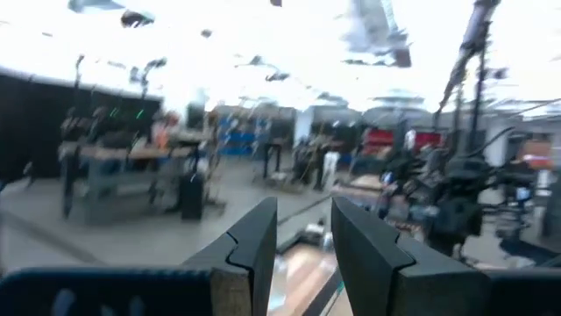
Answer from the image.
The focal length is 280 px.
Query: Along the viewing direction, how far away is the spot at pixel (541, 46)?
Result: 3.54 meters
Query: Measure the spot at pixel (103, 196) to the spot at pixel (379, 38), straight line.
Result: 4.35 meters
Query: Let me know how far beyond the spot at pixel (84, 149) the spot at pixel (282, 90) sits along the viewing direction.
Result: 2.17 meters
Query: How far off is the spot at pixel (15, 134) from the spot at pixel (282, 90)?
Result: 3.94 meters
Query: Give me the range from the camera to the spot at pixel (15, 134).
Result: 3.61 meters
